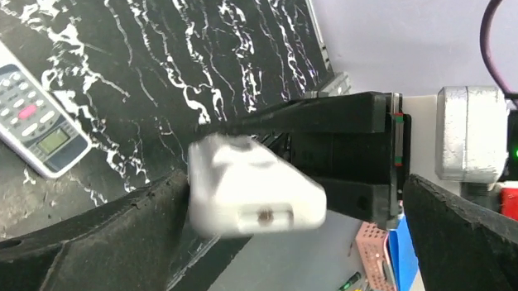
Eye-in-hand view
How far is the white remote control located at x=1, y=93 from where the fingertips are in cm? ~31.0 cm
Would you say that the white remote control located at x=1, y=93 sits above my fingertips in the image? yes
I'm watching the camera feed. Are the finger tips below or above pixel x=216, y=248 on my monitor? above
